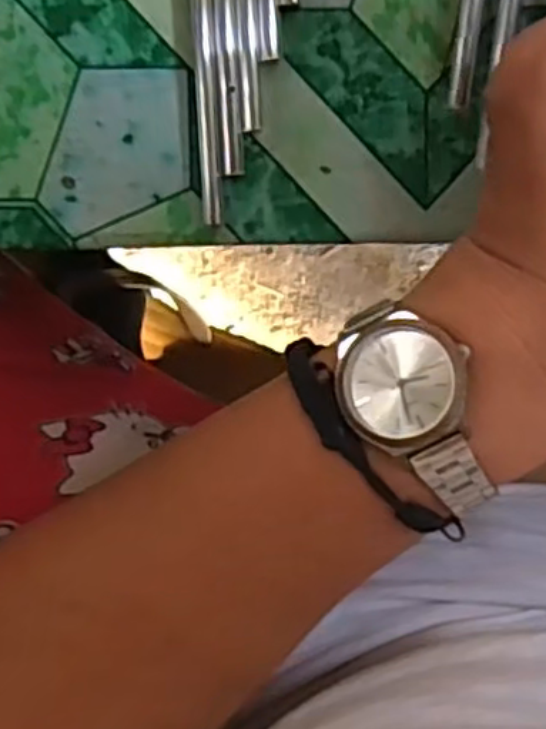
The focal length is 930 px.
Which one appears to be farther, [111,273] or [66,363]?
[111,273]

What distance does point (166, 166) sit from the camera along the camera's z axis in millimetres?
275

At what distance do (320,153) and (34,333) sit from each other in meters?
0.13

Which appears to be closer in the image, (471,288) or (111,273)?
(471,288)

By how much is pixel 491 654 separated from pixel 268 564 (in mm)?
86

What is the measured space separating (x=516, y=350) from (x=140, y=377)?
0.20 m

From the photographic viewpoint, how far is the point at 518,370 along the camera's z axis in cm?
22.2

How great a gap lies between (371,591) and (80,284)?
444 mm

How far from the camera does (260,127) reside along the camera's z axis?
0.27m

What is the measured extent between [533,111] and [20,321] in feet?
0.67

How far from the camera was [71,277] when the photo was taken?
2.351 ft

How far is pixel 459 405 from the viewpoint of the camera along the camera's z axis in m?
0.22

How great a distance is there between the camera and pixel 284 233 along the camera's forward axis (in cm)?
27.5

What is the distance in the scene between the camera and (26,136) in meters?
0.28

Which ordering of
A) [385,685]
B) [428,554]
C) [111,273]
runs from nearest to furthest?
[385,685] < [428,554] < [111,273]

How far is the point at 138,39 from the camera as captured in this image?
0.27 meters

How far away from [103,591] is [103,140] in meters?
0.13

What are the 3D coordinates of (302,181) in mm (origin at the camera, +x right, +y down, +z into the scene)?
(9, -55, 272)

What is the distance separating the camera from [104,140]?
0.27 meters

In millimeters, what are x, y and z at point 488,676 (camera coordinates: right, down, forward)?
(62, 89, 271)

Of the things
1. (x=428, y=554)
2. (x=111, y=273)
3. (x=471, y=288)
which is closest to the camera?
(x=471, y=288)

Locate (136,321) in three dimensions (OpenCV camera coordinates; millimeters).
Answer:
(-106, -35, 735)

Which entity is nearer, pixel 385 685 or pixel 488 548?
pixel 385 685
